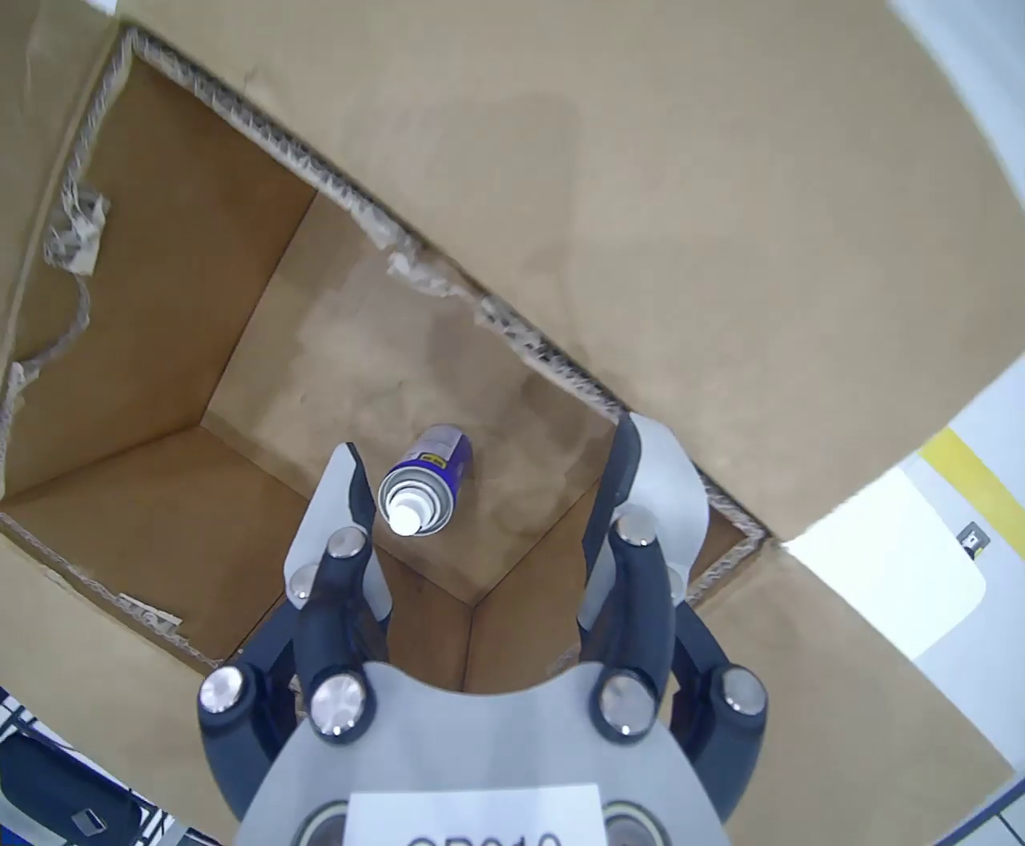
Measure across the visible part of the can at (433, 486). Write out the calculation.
Actual span: about 4.1 cm
Endpoints: (402, 458), (456, 507)
Span in pixels = sqrt((456 - 402)^2 + (507 - 458)^2) = 73 px
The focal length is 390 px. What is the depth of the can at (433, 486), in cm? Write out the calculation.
Depth = focal length * actual span / span in pixels = 390 * 4.1 / 73 = 21.9 cm
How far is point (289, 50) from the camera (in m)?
0.104
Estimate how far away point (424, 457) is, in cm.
22.8
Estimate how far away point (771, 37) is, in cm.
8.6
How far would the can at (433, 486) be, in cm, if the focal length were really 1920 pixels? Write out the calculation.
Depth = focal length * actual span / span in pixels = 1920 * 4.1 / 73 = 107.8 cm
